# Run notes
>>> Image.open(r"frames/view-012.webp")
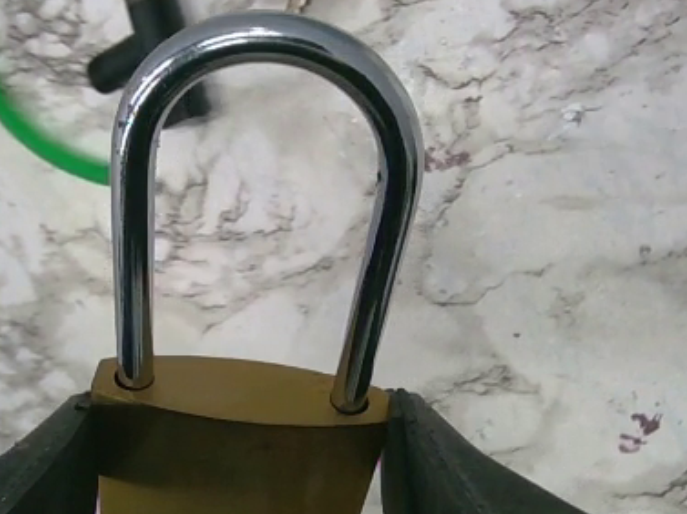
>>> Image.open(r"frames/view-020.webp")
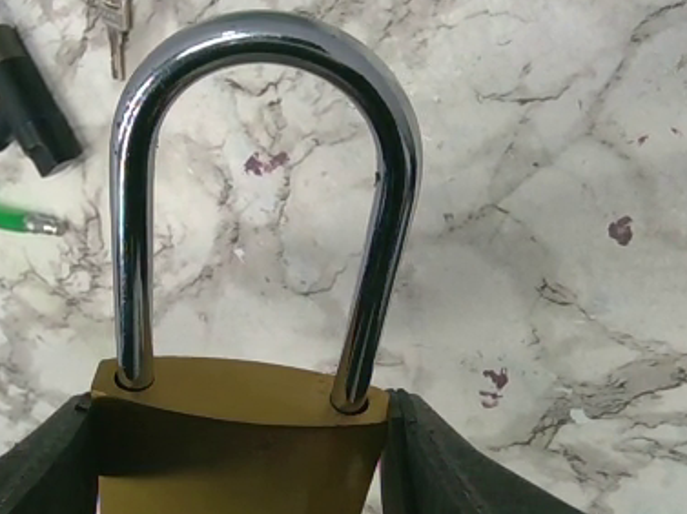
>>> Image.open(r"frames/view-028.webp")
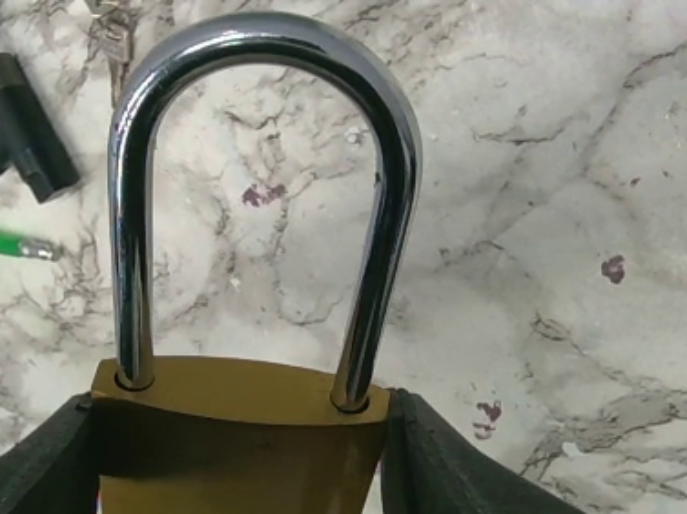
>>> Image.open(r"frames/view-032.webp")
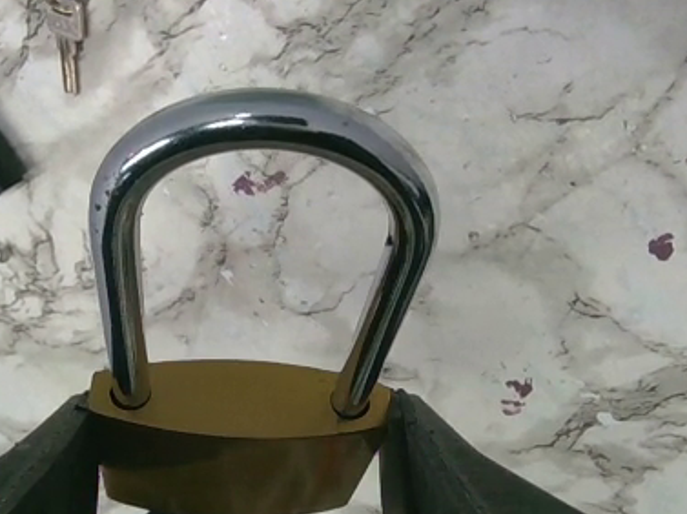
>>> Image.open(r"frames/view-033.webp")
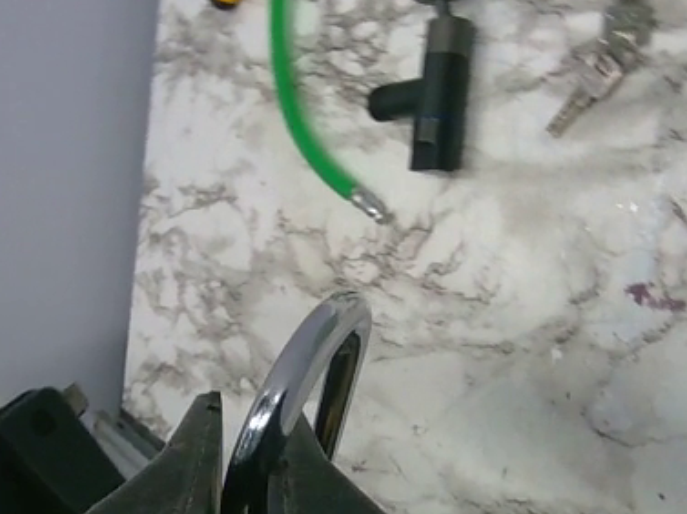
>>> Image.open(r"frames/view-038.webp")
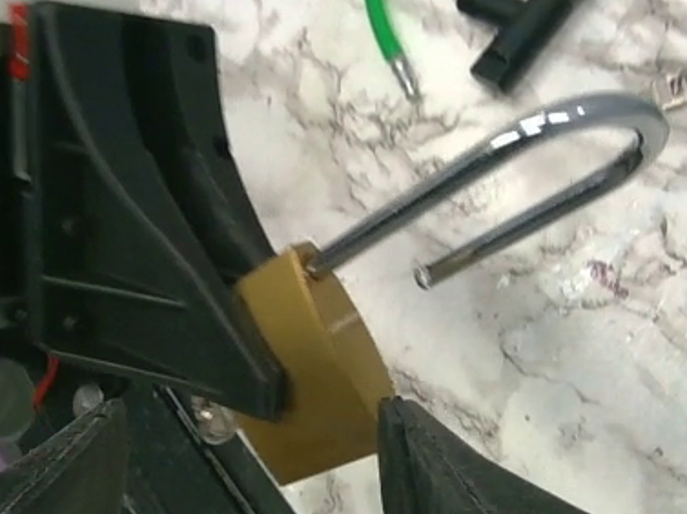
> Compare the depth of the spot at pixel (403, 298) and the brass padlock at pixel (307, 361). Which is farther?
the spot at pixel (403, 298)
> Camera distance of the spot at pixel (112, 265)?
~0.206 m
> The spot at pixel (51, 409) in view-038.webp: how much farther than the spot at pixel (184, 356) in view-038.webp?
~0.322 m
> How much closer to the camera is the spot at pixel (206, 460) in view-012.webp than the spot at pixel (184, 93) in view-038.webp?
0.088 m
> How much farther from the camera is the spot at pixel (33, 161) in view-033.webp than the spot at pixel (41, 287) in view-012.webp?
0.217 m
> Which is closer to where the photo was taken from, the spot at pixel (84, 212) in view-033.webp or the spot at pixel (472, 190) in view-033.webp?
the spot at pixel (472, 190) in view-033.webp
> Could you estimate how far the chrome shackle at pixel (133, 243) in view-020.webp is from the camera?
~0.114 m
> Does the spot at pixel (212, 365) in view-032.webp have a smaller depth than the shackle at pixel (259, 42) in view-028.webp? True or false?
false
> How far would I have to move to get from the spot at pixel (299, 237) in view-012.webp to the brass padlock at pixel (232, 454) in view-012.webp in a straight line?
~0.220 m
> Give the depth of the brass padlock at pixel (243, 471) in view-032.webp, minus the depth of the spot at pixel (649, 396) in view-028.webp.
-0.121 m
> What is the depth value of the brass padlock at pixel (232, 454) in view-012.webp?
~0.130 m
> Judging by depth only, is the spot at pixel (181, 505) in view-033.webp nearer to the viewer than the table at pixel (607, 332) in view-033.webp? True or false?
true
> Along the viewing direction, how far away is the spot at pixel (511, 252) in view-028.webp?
~0.262 m
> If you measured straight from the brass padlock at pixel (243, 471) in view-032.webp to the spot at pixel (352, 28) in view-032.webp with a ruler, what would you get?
~0.160 m
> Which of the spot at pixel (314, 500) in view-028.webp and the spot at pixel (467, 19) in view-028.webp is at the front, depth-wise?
the spot at pixel (314, 500) in view-028.webp
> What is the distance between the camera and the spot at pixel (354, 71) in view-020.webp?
~0.104 m
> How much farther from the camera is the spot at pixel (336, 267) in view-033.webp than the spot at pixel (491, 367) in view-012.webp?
0.144 m
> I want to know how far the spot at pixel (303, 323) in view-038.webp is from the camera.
~0.179 m
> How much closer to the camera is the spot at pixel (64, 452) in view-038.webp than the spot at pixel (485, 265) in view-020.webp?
0.167 m
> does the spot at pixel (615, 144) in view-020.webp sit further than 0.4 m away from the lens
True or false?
false
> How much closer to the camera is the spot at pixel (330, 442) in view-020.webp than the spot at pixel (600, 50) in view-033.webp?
0.188 m
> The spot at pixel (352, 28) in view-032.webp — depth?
~0.242 m
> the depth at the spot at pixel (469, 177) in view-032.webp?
~0.252 m
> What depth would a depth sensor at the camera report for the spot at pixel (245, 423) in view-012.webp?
~0.129 m
